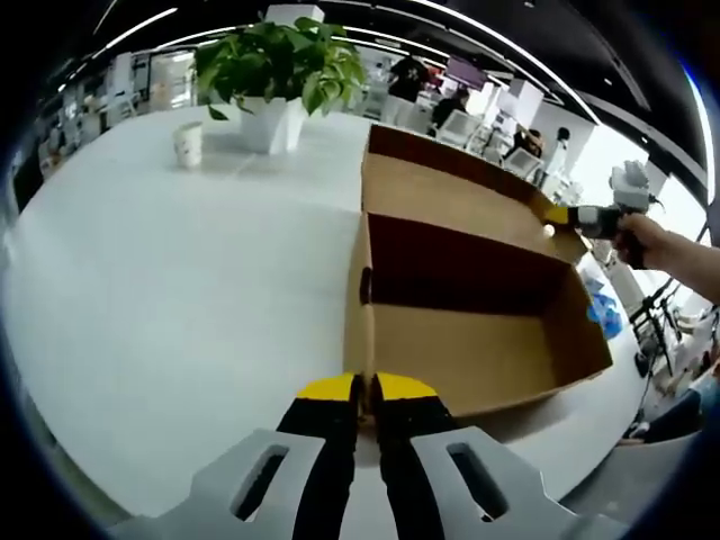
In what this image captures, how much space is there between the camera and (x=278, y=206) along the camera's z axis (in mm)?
320

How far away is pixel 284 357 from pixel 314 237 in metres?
0.157

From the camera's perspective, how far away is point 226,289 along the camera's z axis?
0.696 feet

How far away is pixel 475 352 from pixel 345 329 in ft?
0.436

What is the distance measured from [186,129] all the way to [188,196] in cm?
14.9

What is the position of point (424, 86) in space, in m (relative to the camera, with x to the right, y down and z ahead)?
(0.649, -2.076, 2.084)

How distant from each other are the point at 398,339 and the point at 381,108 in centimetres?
315.1

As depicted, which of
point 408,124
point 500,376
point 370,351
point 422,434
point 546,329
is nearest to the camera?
point 422,434

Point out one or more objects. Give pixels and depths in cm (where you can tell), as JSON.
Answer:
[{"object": "hinged lid", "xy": [450, 197], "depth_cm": 26.4}, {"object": "potted plant", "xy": [277, 68]}, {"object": "brown cardboard shoe box", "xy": [473, 339], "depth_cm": 22.4}, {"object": "paper cup", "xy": [188, 145], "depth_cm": 31.1}]

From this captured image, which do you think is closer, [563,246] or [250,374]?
[250,374]

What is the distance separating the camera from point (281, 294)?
0.750 ft

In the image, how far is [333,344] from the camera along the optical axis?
207 millimetres

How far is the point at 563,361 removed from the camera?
20.9 centimetres

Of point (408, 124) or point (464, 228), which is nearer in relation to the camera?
point (464, 228)

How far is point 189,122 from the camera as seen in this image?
556 millimetres

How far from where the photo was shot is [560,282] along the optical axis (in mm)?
237

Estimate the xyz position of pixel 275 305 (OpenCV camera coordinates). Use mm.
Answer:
(-90, 36, 217)

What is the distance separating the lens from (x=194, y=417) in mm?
124
